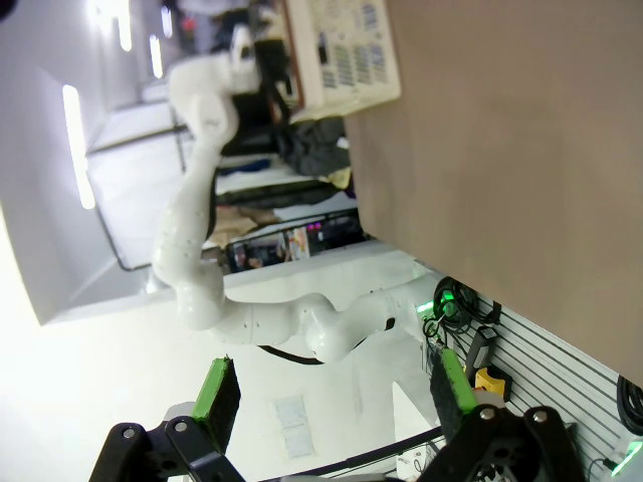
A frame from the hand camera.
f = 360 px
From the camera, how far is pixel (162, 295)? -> ~1.60 meters
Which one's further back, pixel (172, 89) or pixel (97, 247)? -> Pixel (97, 247)
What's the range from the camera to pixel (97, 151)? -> ~1.80 meters
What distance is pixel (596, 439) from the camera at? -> ~0.45 meters
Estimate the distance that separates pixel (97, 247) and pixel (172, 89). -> ~1.70 meters
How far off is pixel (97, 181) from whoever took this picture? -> ~1.85 meters
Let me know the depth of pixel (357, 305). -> ~0.95 meters
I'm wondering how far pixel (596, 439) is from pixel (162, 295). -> ~1.69 meters
